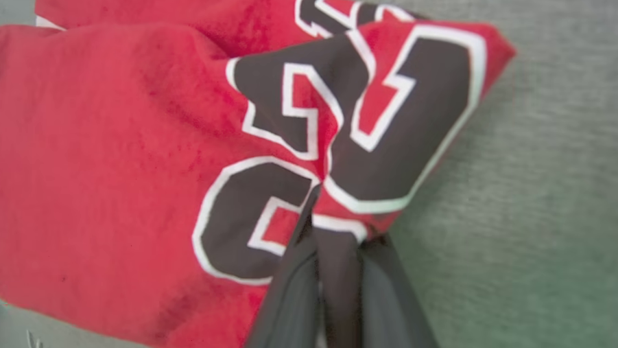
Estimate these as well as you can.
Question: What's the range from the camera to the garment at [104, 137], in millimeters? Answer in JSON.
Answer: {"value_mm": 125}

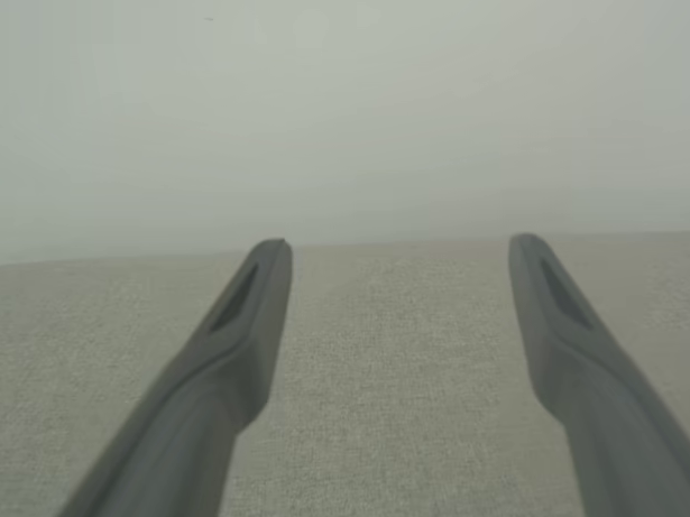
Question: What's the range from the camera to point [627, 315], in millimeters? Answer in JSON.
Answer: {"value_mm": 348}

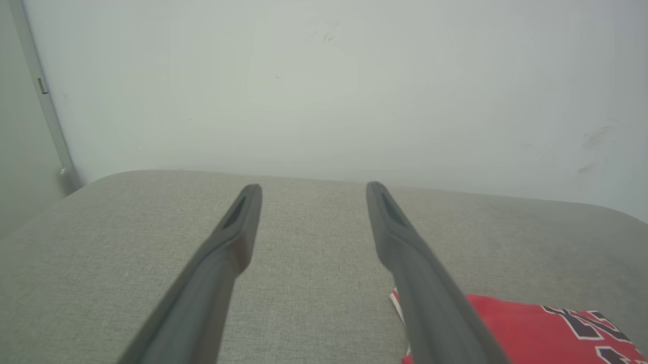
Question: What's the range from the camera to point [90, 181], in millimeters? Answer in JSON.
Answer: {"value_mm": 726}

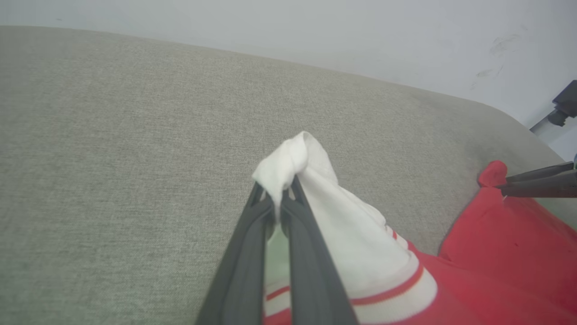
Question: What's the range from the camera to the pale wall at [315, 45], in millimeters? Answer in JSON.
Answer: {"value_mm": 543}

